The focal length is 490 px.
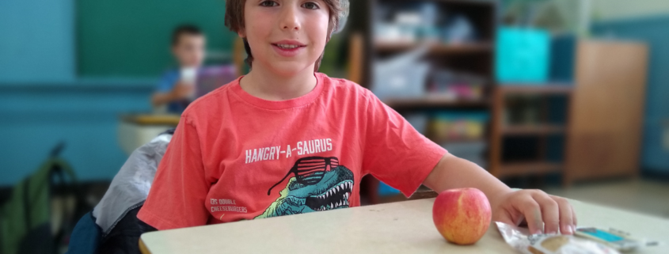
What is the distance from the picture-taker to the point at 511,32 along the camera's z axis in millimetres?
3271

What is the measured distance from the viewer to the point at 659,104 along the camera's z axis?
3818mm

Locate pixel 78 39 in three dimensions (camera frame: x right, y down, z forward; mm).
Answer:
(-1534, -522, 2934)

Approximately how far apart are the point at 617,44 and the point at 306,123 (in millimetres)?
3627

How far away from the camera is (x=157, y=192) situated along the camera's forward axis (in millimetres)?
716

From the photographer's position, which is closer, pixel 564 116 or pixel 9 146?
pixel 9 146

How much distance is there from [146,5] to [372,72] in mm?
1481

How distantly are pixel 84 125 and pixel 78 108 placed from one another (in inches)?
4.5

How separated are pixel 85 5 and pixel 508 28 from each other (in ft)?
8.99

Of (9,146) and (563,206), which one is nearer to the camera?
(563,206)

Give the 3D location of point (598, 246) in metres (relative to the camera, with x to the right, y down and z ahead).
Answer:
(0.25, 0.12, 0.47)

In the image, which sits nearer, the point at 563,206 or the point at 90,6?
the point at 563,206

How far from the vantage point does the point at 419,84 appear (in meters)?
3.06

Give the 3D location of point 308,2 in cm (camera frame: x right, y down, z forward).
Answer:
(-4, -19, 75)

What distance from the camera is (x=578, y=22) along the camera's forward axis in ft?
12.4

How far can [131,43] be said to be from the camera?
306 centimetres

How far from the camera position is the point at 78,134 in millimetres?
3074

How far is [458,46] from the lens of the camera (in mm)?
3086

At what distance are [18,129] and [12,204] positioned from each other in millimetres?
1201

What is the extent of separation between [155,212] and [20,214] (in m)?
1.39

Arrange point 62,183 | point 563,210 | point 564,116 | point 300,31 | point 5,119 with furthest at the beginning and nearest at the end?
point 564,116 → point 5,119 → point 62,183 → point 300,31 → point 563,210

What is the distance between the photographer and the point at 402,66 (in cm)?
295

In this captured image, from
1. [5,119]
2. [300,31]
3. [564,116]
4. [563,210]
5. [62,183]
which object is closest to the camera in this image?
[563,210]
